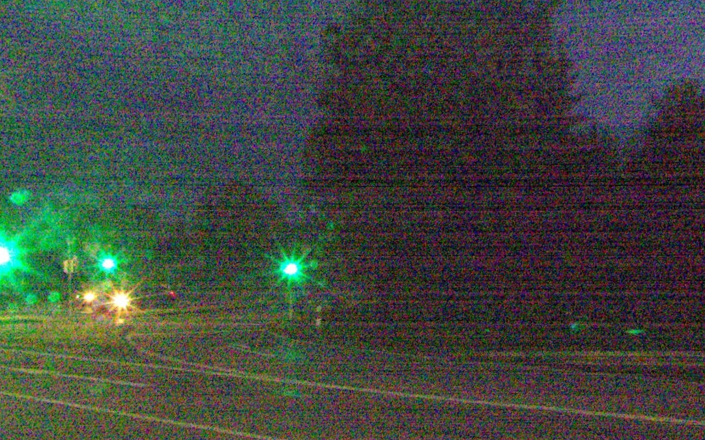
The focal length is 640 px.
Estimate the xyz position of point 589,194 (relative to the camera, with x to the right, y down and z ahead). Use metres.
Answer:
(7.54, -0.82, 19.90)

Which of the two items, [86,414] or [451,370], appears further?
[451,370]

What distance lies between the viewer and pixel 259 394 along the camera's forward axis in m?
9.72

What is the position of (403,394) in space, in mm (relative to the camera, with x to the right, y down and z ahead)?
(806, 2638, 9836)

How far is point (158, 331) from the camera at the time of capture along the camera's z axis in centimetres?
2441

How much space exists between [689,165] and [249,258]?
196 ft

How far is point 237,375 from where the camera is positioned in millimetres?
12021

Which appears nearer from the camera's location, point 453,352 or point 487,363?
point 487,363

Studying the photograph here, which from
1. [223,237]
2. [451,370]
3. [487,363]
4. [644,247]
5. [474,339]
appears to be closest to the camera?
[451,370]

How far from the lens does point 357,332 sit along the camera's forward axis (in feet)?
72.2

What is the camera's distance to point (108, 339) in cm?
1834

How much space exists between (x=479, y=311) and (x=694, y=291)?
666cm

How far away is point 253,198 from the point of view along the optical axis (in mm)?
75179

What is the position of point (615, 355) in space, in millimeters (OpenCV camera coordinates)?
(5665, 2786, 13089)

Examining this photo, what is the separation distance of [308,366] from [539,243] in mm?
9017

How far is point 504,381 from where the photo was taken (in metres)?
11.2

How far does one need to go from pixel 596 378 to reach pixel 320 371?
531 centimetres

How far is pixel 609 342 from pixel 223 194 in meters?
61.5

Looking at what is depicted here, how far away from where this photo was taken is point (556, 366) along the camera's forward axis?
13656mm

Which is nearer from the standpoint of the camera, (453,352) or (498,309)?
(453,352)

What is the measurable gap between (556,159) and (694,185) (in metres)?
5.05

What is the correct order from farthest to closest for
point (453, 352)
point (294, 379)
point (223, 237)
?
1. point (223, 237)
2. point (453, 352)
3. point (294, 379)

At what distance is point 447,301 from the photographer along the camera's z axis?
72.4 feet
